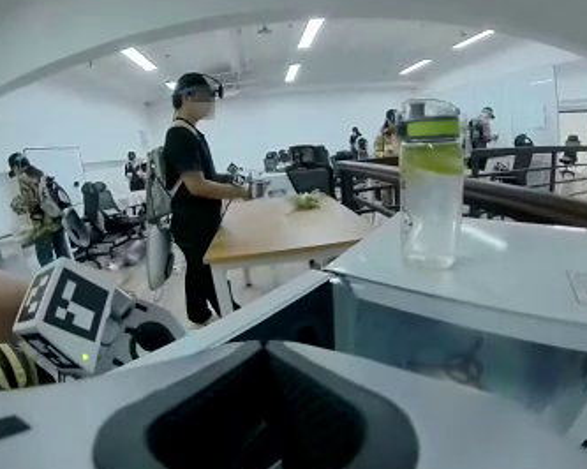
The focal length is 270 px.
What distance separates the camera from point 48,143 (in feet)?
8.411

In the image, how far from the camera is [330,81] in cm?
446.8

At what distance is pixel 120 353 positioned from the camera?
0.740ft

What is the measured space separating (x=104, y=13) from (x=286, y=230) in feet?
6.754

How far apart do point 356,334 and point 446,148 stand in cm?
25.1

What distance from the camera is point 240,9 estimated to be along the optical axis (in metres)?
1.424

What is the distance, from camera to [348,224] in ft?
4.154

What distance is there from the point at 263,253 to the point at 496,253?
0.867 m

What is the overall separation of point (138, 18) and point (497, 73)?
5228mm

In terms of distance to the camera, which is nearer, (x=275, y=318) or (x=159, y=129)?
(x=275, y=318)

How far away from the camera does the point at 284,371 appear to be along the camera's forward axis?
0.305ft

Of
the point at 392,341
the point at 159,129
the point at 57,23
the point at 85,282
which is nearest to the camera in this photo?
the point at 85,282

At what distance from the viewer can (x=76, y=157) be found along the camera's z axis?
10.205 feet

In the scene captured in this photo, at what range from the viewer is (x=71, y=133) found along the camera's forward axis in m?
2.952

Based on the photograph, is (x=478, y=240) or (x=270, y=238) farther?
(x=270, y=238)

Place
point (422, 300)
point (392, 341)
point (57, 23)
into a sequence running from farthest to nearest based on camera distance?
point (57, 23) > point (392, 341) > point (422, 300)

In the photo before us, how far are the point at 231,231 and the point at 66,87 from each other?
3.891m

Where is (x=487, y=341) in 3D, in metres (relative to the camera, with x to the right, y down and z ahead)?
(0.198, 0.111, 0.235)

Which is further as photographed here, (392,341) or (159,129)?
(159,129)

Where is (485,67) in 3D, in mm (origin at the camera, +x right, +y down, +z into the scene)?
(3462, -2831, 3634)

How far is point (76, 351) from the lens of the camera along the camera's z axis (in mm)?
171

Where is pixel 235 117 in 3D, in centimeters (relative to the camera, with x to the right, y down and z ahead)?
(-103.2, -210.0, 439.0)

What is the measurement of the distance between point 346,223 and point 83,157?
4.087 meters
